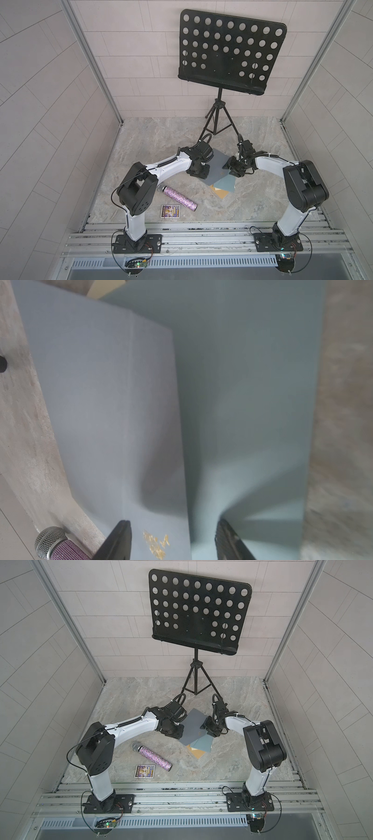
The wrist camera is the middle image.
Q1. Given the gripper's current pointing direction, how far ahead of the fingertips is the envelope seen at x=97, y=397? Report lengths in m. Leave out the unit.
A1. 0.036

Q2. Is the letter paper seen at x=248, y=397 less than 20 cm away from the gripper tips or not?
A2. Yes.

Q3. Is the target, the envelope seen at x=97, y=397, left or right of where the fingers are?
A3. left

